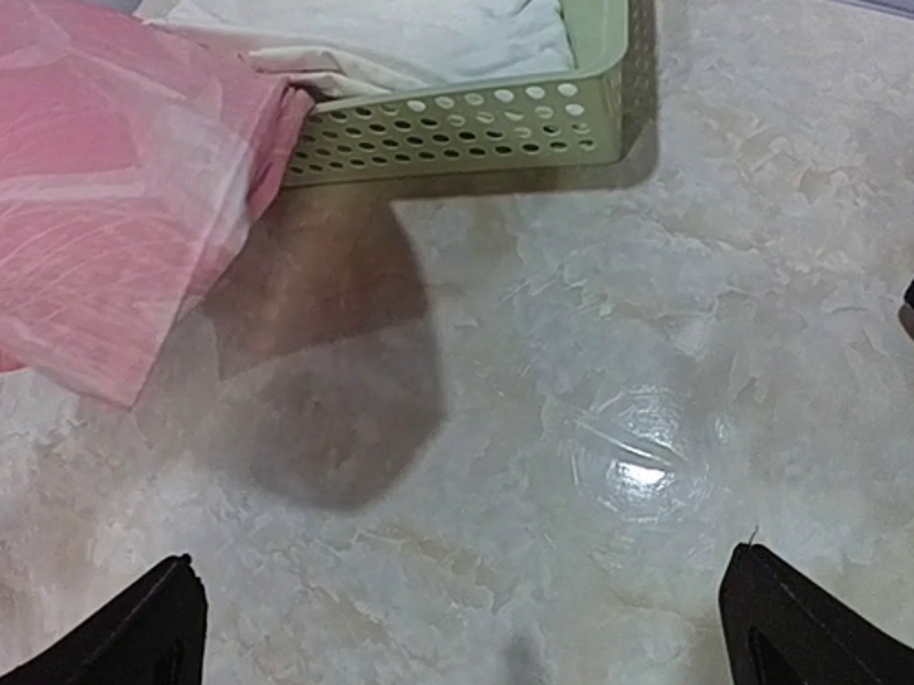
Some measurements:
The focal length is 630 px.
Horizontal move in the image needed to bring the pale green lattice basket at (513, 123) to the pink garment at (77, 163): left.
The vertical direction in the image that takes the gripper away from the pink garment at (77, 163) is down.
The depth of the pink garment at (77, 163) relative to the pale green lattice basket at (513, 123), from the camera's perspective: closer.
